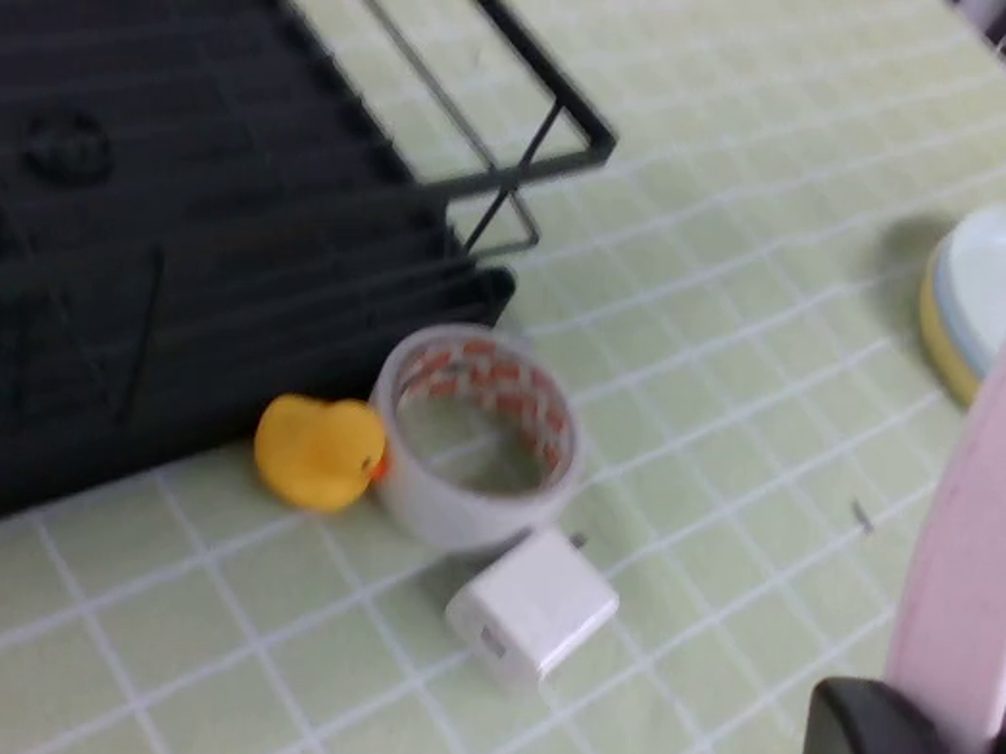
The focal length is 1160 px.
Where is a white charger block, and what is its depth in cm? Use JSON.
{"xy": [541, 599], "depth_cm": 45.7}
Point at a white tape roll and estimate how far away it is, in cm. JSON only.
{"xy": [447, 362], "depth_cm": 51.4}
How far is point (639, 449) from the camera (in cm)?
55.9
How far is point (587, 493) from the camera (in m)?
0.533
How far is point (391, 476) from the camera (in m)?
0.467
